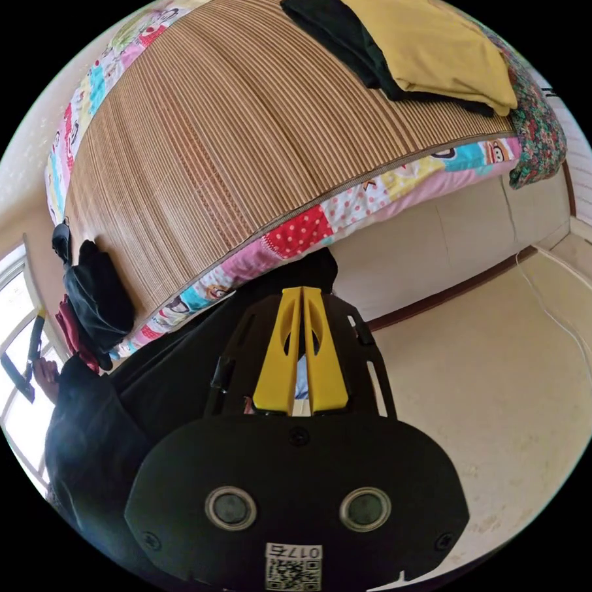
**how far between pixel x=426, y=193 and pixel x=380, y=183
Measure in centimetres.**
It comes to 7.1 cm.

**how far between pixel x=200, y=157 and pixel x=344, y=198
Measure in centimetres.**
It comes to 22.4 cm.

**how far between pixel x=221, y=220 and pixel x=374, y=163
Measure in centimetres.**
It comes to 22.8 cm.

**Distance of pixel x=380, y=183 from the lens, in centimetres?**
Maybe 19.2 cm.

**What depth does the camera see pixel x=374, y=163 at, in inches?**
About 7.1 in from the camera.

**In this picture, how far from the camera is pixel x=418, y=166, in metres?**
About 0.166 m.

